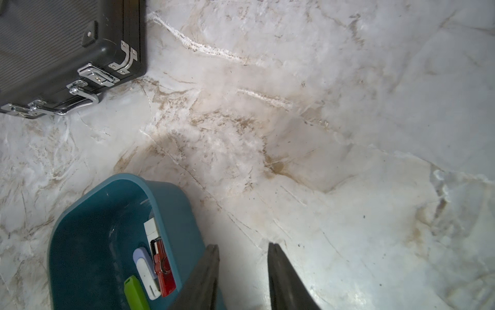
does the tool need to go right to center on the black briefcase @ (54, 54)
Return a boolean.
false
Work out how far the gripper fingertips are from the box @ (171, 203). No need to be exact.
My estimate: 107 millimeters.
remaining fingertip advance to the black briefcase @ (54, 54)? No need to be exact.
Approximately 203 millimeters.
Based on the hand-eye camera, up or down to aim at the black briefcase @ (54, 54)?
Go up.
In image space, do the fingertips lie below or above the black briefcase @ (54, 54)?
The fingertips appear below the black briefcase @ (54, 54) in the photo.
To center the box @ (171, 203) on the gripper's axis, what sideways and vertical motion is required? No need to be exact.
Move 74 millimeters to the left and 31 millimeters down.
